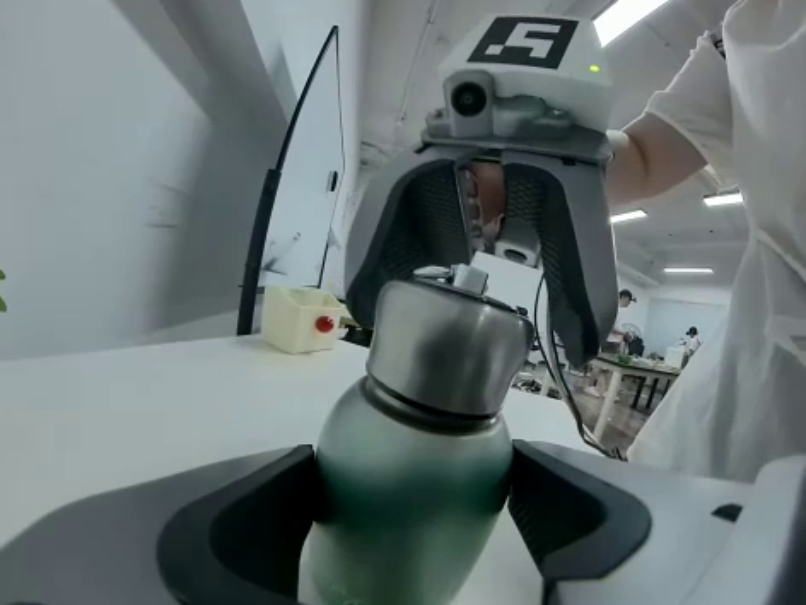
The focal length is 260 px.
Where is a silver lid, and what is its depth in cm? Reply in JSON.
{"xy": [446, 349], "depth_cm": 7.7}
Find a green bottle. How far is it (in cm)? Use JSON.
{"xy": [412, 511], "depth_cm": 7.1}
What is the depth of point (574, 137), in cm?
9.9
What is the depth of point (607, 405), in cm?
168.0
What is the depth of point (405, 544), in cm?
7.1
